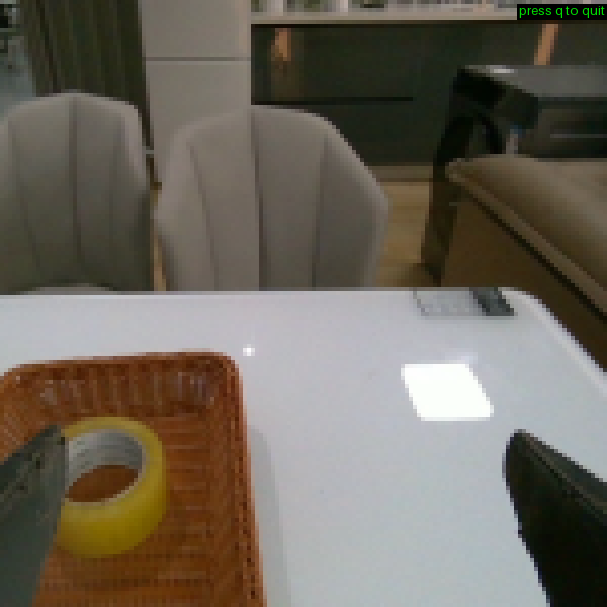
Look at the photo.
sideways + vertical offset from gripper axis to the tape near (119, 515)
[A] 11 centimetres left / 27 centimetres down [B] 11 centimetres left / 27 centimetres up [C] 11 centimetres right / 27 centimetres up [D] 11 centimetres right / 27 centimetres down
[A]
